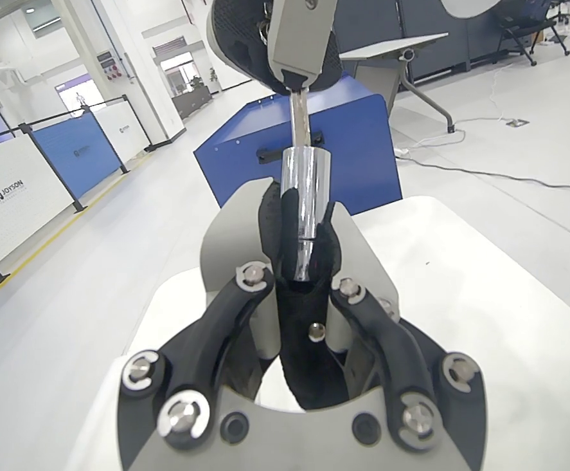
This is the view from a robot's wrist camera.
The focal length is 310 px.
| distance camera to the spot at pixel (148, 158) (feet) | 19 |
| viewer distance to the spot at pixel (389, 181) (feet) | 2 |
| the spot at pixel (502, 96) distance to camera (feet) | 9 |
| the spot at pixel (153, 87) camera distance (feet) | 19 |
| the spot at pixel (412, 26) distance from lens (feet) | 11 |
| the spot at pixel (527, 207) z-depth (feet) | 4 |
